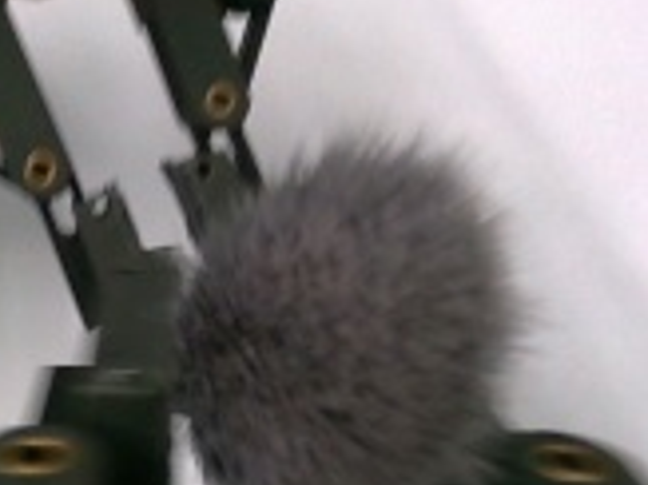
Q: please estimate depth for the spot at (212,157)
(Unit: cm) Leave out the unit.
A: 14.6
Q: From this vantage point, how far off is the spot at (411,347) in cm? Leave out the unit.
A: 7.7
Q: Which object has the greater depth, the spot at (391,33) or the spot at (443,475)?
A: spot at (391,33)
